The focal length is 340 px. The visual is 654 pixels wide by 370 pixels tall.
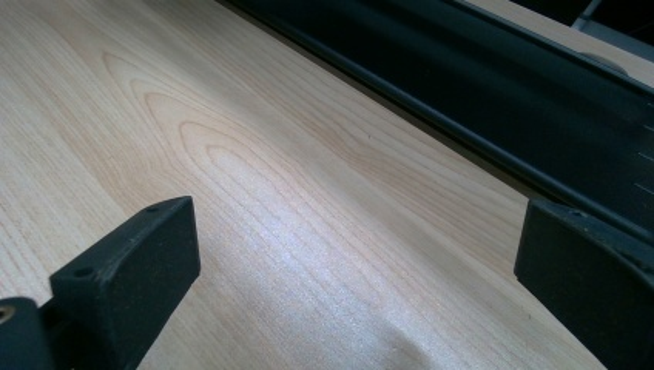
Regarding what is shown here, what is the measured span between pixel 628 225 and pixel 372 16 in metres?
0.30

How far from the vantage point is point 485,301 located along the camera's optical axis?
0.604 feet

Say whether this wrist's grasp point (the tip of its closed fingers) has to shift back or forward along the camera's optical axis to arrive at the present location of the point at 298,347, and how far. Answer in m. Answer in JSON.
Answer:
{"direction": "forward", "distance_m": 0.038}

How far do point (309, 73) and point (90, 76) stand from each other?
0.17 m

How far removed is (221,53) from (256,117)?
0.09 meters

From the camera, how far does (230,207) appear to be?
0.19 meters

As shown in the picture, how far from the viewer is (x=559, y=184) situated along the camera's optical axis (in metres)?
0.23

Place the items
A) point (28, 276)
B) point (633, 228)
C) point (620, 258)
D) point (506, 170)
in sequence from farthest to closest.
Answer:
point (506, 170)
point (633, 228)
point (28, 276)
point (620, 258)

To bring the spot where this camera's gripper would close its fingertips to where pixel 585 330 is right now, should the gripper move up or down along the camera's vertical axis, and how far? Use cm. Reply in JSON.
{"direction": "down", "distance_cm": 2.6}

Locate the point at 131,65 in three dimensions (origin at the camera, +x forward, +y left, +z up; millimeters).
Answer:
(265, 155, 95)

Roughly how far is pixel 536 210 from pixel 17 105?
290mm

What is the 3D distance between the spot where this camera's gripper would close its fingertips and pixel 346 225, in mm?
90

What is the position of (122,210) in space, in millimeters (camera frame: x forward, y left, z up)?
(179, 110, -14)

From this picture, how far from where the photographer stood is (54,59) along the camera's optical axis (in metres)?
0.25

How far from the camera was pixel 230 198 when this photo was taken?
19.8 centimetres

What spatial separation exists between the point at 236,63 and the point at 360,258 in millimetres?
206

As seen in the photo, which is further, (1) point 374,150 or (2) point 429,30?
(2) point 429,30

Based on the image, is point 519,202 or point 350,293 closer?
point 350,293

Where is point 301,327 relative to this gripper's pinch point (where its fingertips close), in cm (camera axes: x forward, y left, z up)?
(4.5, 2.1, -6.0)

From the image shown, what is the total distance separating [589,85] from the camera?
346 millimetres

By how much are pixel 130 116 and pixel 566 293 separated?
252mm

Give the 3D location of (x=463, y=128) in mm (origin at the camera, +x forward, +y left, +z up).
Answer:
(259, -106, 44)

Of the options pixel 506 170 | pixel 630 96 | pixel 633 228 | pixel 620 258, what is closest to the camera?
pixel 620 258

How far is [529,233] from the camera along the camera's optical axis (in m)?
0.09

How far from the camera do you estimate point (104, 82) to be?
0.805 ft

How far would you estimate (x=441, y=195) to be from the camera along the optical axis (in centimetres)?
23.2

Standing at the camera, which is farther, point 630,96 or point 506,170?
point 630,96
